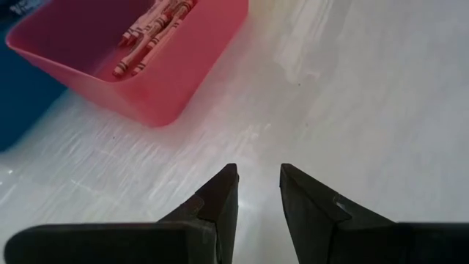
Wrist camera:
Work out how the tool tip must move in its own frame to touch the red tray at pixel (183, 73). A rough figure will do. Answer: 5 cm to the left, 4 cm up and 9 cm forward
